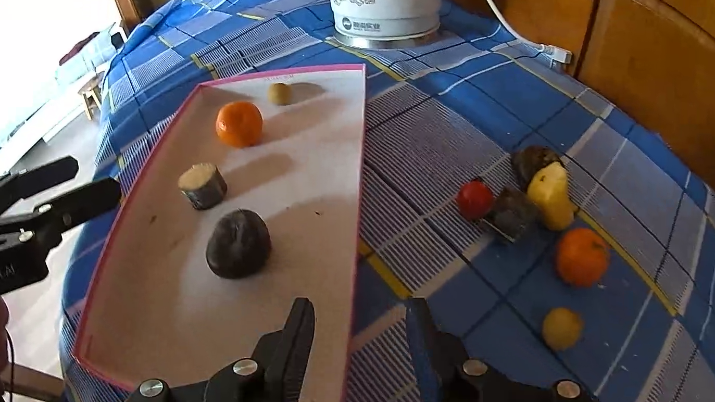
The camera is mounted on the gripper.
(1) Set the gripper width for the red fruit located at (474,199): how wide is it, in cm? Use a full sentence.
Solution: The breadth of the red fruit located at (474,199) is about 2.6 cm.
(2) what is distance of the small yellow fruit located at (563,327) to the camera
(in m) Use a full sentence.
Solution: The small yellow fruit located at (563,327) is at a depth of 0.149 m.
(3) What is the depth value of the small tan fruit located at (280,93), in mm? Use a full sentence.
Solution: The small tan fruit located at (280,93) lies at roughly 293 mm from the camera.
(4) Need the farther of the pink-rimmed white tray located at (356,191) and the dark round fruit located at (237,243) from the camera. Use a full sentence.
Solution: Looking at the pink-rimmed white tray located at (356,191) and the dark round fruit located at (237,243), the one further back is the pink-rimmed white tray.
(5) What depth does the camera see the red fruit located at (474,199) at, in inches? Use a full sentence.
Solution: The range from the camera to the red fruit located at (474,199) is 7.9 in.
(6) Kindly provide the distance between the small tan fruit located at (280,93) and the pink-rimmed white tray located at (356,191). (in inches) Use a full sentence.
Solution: The small tan fruit located at (280,93) and the pink-rimmed white tray located at (356,191) sit about 5.7 in from each other.
